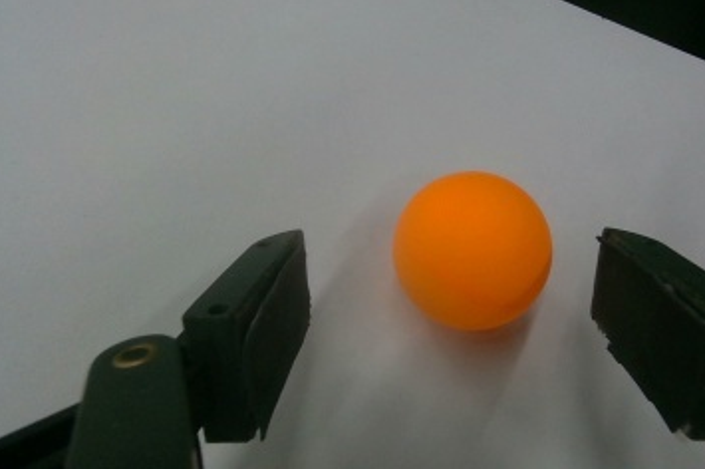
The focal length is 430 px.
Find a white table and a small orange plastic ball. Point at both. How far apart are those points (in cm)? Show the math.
White table: at (138, 112), depth ≈ 14.8 cm
Small orange plastic ball: at (473, 249), depth ≈ 9.6 cm
Offset in the image plane ≈ 11.7 cm
Depth offset = 14.8 − 9.6 = 5.2 cm
Total distance = √(offset in the image plane² + depth offset²) = √(11.7² + 5.2²) = 12.8 cm
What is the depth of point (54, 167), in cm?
13.0
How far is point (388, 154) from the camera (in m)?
0.154
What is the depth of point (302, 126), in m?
0.155
